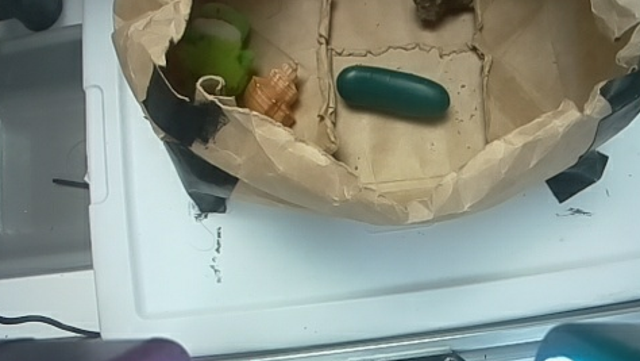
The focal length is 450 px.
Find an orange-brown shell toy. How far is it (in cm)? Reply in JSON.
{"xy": [273, 92], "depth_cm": 27.8}
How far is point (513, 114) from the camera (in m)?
0.29
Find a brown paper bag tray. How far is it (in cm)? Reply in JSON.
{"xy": [390, 183], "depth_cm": 29.8}
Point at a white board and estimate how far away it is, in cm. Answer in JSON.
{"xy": [417, 262], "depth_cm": 29.4}
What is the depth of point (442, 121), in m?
0.30
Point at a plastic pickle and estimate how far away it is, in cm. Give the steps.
Pixel: (393, 92)
Opposite edges: (336, 81), (448, 105)
Size in the image = √((448 − 336)² + (105 − 81)²) = 115 px
True size ≈ 7.4 cm
Distance from the camera = focal length × true size / size in the image = 450 × 7.4 / 115 = 29.0 cm
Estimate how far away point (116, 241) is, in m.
0.30
